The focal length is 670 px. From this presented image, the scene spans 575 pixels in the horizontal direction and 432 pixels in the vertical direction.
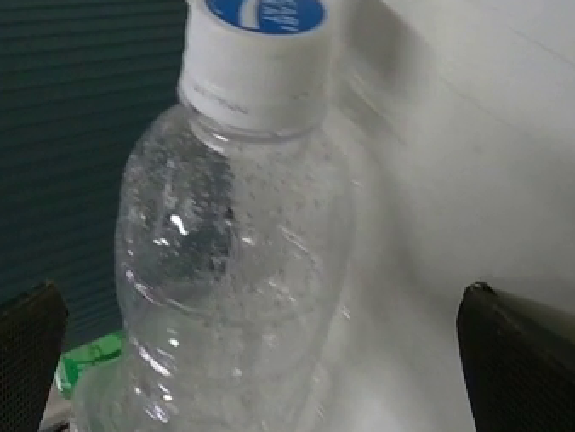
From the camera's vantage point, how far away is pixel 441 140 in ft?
0.47

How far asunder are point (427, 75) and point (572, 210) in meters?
0.04

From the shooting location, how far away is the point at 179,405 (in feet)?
0.65

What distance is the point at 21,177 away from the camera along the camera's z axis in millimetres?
213

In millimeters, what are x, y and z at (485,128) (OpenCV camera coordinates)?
(39, -17, 132)

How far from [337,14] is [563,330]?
9.1 cm

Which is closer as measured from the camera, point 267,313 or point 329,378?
point 267,313

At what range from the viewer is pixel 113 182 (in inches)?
9.11

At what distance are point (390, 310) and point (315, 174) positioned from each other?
4.5 centimetres

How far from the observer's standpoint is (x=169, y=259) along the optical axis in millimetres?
168

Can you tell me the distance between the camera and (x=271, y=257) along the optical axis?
162 millimetres

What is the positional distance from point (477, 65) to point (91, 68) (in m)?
0.14

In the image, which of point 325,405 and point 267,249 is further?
point 325,405

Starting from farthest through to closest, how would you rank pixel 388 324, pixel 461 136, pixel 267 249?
pixel 388 324, pixel 267 249, pixel 461 136

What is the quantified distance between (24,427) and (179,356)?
0.06 metres

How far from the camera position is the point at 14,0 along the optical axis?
0.720ft

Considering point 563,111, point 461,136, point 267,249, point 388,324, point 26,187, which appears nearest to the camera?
point 563,111

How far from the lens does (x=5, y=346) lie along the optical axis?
0.385 feet

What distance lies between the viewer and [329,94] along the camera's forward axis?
0.583 ft

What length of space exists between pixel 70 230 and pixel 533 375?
169 mm

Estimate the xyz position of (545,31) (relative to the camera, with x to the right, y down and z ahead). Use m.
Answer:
(0.044, -0.032, 0.114)

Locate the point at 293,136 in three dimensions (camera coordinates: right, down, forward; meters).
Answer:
(0.001, -0.018, 0.150)
